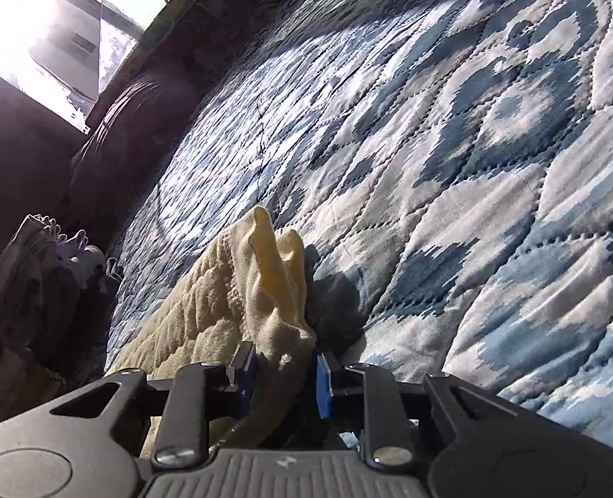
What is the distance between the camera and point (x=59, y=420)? 5.5 centimeters
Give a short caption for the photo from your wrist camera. Gripper at a yellow cloth on sunlit bedding
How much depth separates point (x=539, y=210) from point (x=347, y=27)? 28.4 centimeters
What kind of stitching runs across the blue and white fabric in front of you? Wavy quilted stitching
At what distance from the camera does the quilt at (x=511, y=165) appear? 12.2 centimeters
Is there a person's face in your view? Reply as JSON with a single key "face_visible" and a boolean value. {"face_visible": false}
